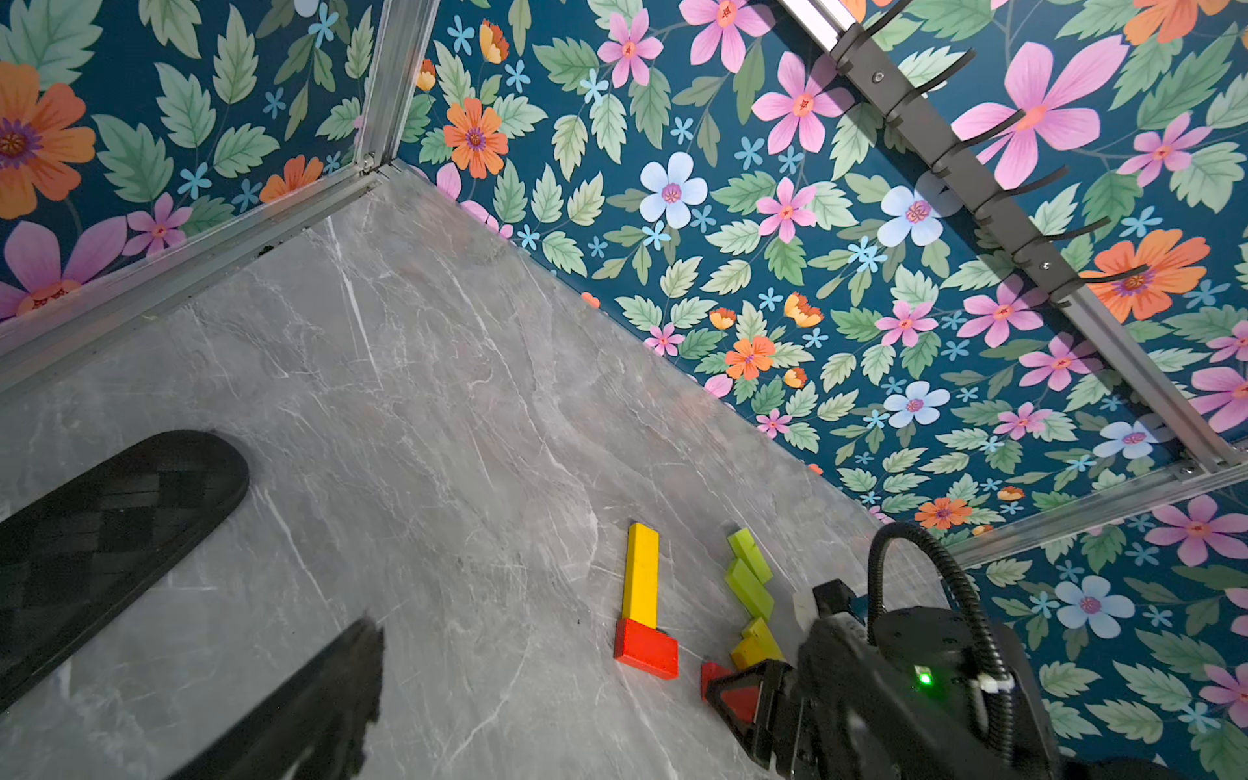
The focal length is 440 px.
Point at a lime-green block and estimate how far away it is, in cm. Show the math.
Pixel: (756, 599)
Edges: (730, 566), (770, 617)
Size in the image = √((770 − 730)² + (617 − 566)²) = 65 px
Actual size ≈ 6.7 cm
Distance = focal length × actual size / size in the image = 440 × 6.7 / 65 = 45.4 cm
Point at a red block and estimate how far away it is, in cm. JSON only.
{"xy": [647, 648], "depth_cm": 37.2}
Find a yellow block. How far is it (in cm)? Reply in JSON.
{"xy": [643, 537], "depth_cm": 43.5}
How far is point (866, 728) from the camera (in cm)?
8.0
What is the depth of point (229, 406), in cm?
30.6
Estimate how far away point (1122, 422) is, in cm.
62.9
